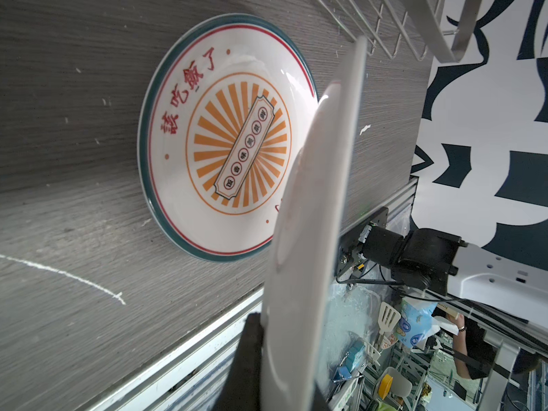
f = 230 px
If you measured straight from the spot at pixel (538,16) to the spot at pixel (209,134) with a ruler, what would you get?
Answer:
roughly 26.1 inches
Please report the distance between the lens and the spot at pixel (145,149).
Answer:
Its depth is about 5.2 inches.
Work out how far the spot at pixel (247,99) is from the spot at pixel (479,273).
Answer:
It comes to 14.5 inches.
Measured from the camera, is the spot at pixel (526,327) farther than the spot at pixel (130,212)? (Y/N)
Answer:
Y
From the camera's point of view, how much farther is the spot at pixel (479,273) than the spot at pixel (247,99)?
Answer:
About 5.5 inches further away.
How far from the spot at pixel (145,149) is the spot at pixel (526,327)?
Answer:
It's about 33.4 inches.
